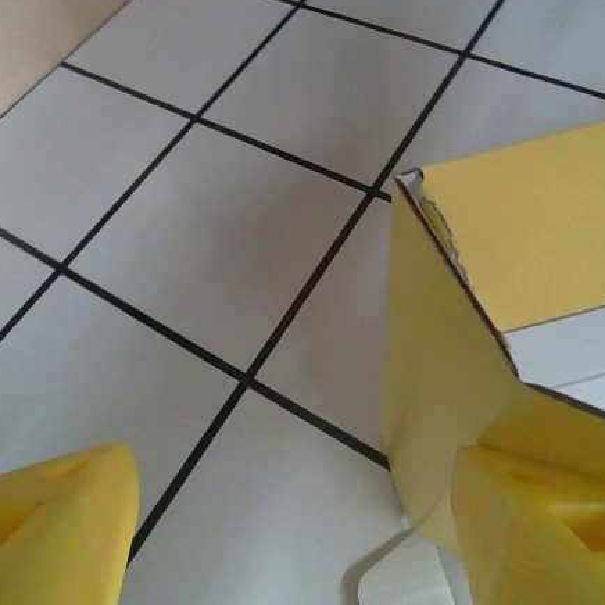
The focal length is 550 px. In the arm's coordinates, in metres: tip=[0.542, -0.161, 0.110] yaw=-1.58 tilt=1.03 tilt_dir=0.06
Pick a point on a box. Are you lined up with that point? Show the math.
Box: pixel (562, 261)
Going straight down, the gripper lands at: (329, 541)
Offset right in the image ≈ 0.040 m
Offset up in the image ≈ 0.020 m
Image right, in the arm's axes = (cos(yaw), sin(yaw)) = (cos(-1.58), sin(-1.58)) = (-0.009, -1.000)
Image up, in the arm's axes = (-sin(yaw), cos(yaw)) = (1.000, -0.009)
Move = offset right × image right + offset up × image up = 0.040 × (-0.009, -1.000) + 0.020 × (1.000, -0.009) = (0.020, -0.040) m
New position = tip + move = (0.542, -0.161) + (0.020, -0.040) = (0.562, -0.201) m
Distance to move = √(0.020² + (-0.040)²) = 0.045 m
Lined up (within 0.02 m)? 0.045 ≥ 0.02, so no
